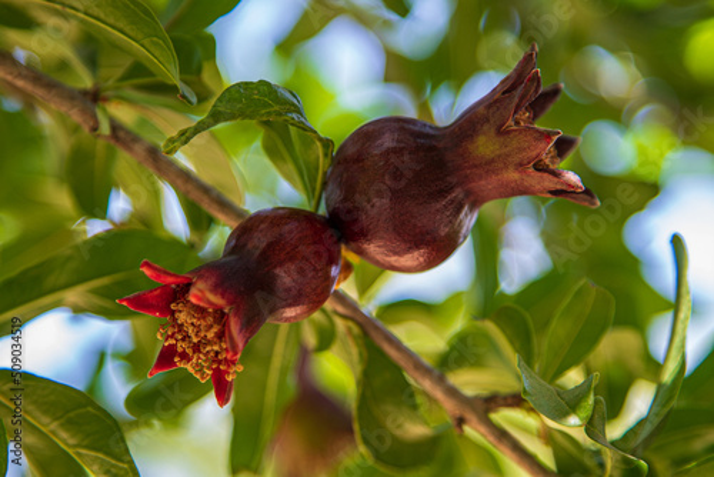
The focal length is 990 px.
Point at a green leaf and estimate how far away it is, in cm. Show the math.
Location: (671, 360)
Edges: (637, 454), (683, 240)
Span in pixels = √((683 − 637)² + (454 − 240)²) = 219 px
Physical span ≈ 4.8 cm
Depth = focal length × physical span / span in pixels = 990 × 4.8 / 219 = 21.7 cm
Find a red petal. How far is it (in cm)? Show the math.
Location: (152, 302)
Edges: (117, 302), (174, 300)
Span in pixels = √((174 − 117)² + (302 − 300)²) = 57 px
Physical span ≈ 1.1 cm
Depth = focal length × physical span / span in pixels = 990 × 1.1 / 57 = 19.1 cm
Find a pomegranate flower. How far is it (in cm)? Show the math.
Location: (240, 293)
Edges: (149, 373), (332, 230)
Span in pixels = √((332 − 149)² + (373 − 230)²) = 232 px
Physical span ≈ 4.6 cm
Depth = focal length × physical span / span in pixels = 990 × 4.6 / 232 = 19.6 cm
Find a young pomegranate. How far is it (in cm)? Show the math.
Location: (446, 172)
Edges: (332, 223), (560, 132)
Span in pixels = √((560 − 332)² + (223 − 132)²) = 245 px
Physical span ≈ 5.1 cm
Depth = focal length × physical span / span in pixels = 990 × 5.1 / 245 = 20.6 cm
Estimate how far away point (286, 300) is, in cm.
19.5
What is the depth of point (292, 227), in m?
0.20
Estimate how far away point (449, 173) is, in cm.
20.6
